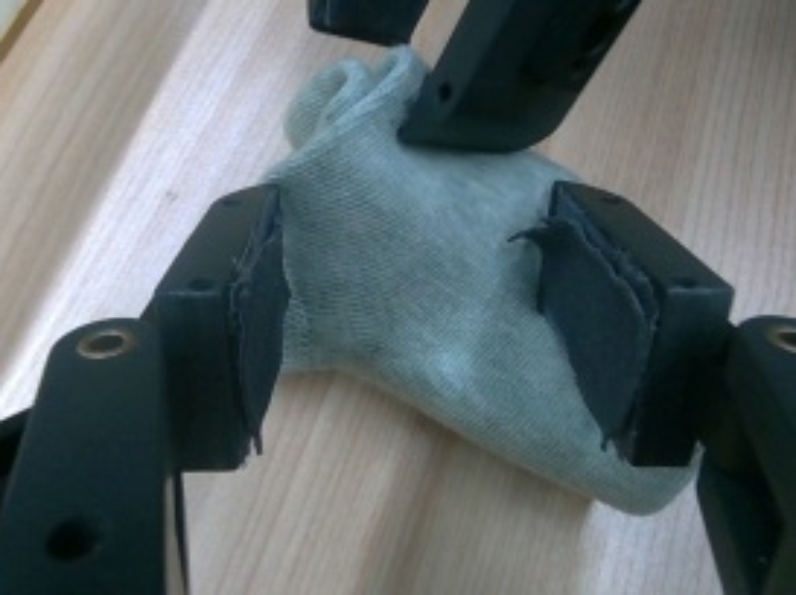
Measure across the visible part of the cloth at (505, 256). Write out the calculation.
True size ≈ 4.6 cm
Opposite edges: (437, 419), (545, 161)
Size in the image = √((545 - 437)² + (419 - 161)²) = 280 px
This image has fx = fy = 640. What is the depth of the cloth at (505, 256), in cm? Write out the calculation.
Distance from the camera = focal length × true size / size in the image = 640 × 4.6 / 280 = 10.5 cm
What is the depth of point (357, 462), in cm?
12.1
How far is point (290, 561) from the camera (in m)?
0.115
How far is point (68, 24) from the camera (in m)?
0.164
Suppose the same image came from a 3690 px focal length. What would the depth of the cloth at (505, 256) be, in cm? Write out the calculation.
Distance from the camera = focal length × true size / size in the image = 3690 × 4.6 / 280 = 60.6 cm
